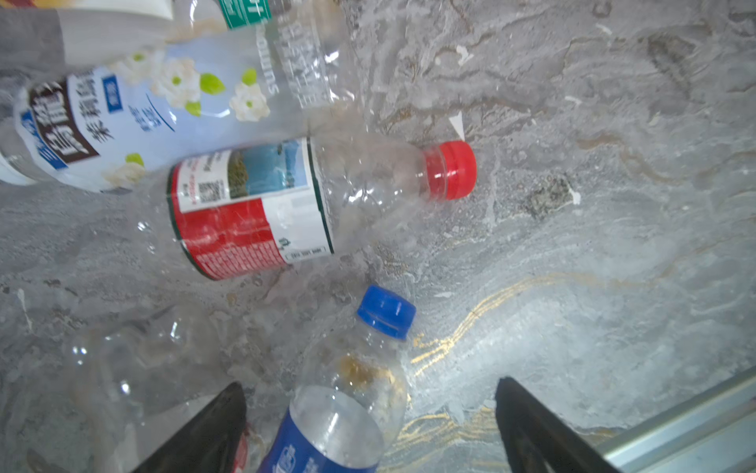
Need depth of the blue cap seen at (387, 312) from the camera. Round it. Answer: about 14 centimeters
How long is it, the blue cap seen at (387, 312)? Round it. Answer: about 3 centimeters
